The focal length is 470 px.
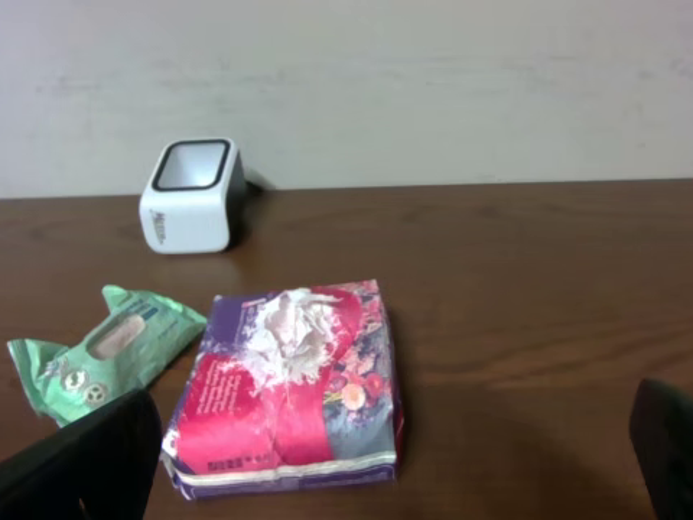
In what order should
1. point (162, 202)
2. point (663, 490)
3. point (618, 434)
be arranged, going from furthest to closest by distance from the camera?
1. point (162, 202)
2. point (618, 434)
3. point (663, 490)

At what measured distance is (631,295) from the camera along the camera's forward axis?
1.230 feet

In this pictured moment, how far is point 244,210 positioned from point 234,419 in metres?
0.378

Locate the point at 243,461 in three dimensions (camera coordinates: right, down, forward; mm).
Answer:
(-51, 101, 240)

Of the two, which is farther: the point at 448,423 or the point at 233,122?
the point at 233,122

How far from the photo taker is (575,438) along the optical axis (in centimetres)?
26.8

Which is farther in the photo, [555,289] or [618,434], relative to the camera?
[555,289]

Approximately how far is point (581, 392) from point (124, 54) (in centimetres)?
57.6

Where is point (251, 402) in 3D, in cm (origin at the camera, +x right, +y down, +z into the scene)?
(-4.8, 7.3, 24.4)

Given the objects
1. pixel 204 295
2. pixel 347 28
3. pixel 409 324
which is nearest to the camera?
pixel 409 324

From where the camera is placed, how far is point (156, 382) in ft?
1.135

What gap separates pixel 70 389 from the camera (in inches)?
11.67

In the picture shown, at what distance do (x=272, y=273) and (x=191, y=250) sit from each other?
0.316 feet

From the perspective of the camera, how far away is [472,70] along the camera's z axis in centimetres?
51.8

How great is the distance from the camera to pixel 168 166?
0.506 meters

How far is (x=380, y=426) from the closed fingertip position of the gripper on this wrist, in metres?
0.152

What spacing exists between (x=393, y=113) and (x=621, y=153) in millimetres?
289

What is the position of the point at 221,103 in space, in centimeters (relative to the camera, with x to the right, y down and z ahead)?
(-14.7, -18.6, 56.9)

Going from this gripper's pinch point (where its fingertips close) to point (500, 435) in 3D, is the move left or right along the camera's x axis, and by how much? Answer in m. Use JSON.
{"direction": "right", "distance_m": 0.085}

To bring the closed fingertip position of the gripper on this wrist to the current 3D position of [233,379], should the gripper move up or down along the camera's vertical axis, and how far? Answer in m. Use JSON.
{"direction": "down", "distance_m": 0.030}

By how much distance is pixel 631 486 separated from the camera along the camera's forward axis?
239 millimetres

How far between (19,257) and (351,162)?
14.98 inches

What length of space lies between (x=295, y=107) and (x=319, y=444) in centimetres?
42.8

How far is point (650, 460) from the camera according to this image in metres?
0.085

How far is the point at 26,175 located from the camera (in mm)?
648

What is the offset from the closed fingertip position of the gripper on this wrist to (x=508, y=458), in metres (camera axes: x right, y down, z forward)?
(0.086, 0.080, 0.168)
